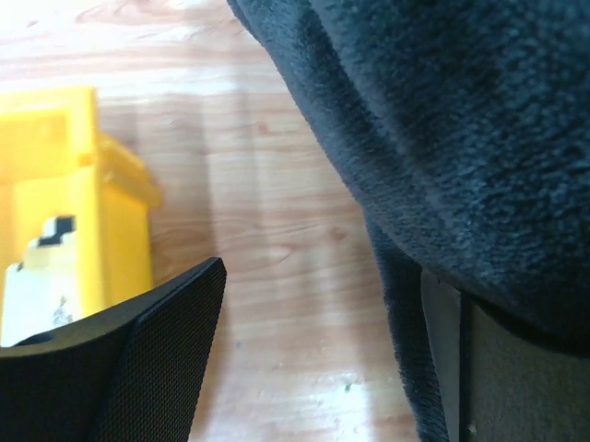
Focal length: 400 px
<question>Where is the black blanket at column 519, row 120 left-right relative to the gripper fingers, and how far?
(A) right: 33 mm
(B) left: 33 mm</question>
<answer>(A) right: 33 mm</answer>
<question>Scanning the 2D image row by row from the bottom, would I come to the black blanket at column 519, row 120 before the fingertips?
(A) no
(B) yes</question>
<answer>(A) no</answer>
